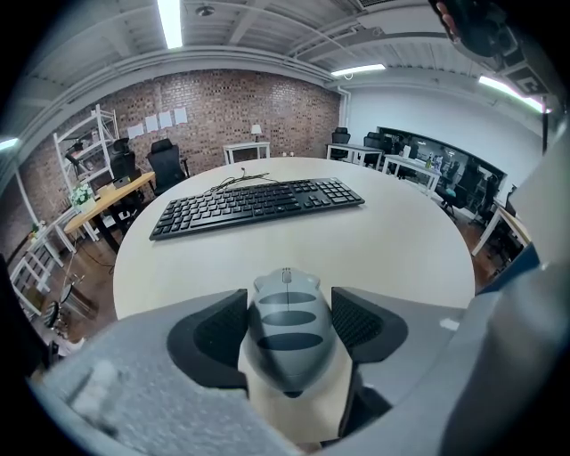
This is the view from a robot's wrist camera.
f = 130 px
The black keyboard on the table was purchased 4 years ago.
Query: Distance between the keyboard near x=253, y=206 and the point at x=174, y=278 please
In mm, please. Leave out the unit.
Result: 171
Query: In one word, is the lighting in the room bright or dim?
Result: Bright
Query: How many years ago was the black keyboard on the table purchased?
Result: The black keyboard was purchased 4 years ago.
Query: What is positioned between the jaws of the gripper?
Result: A grey object with dark oval markings
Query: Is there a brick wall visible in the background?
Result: Yes, there is.
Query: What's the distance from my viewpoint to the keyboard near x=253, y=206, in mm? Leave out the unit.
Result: 243
